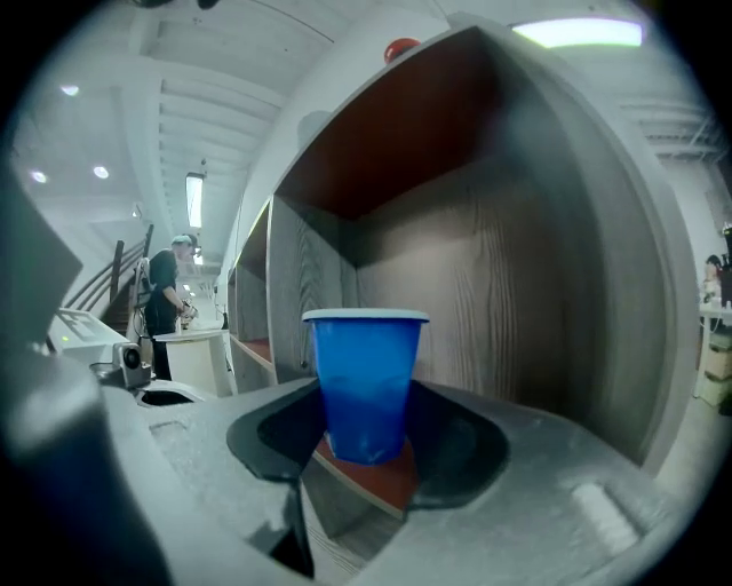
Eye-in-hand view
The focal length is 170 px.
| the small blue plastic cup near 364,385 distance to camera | 0.069 m |
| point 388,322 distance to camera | 0.071 m |
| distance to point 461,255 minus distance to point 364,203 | -0.065 m |
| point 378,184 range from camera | 0.190 m |
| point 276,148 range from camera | 0.740 m |
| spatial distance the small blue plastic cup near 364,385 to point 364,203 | 0.229 m |
